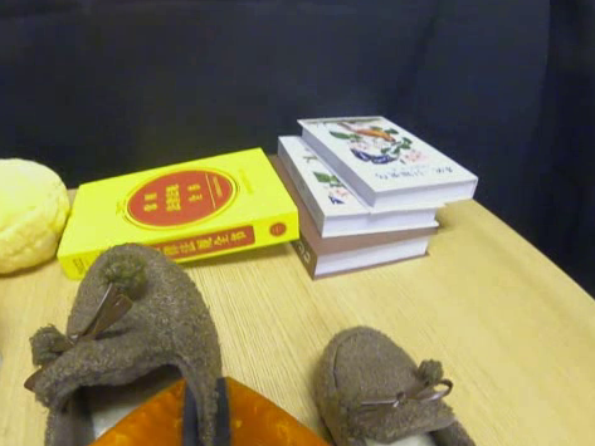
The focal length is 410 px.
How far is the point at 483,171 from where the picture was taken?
0.893m

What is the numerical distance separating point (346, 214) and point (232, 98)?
1.127 feet

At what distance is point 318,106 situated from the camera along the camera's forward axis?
2.335 feet

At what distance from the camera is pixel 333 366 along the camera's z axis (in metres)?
0.276

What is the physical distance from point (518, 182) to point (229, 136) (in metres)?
0.704

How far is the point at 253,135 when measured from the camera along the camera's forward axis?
70.0cm

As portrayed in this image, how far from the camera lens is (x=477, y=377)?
321mm

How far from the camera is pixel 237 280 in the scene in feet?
1.394

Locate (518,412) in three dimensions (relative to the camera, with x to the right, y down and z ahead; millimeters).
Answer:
(201, 182, 281)

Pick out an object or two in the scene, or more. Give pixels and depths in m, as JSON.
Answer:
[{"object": "wooden table", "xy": [522, 309], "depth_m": 0.394}, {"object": "yellow book", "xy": [181, 214], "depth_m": 0.429}, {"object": "yellow round cushion", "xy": [4, 214], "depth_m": 0.331}]

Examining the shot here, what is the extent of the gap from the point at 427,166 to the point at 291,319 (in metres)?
0.276

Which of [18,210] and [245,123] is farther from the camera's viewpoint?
[245,123]

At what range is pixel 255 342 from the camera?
1.155 ft

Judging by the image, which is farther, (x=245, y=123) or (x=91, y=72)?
(x=245, y=123)

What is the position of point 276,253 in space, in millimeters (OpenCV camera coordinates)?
(-24, 40, 475)

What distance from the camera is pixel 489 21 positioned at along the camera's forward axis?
0.686 metres

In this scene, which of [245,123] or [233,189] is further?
[245,123]

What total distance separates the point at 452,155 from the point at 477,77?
20.5 cm
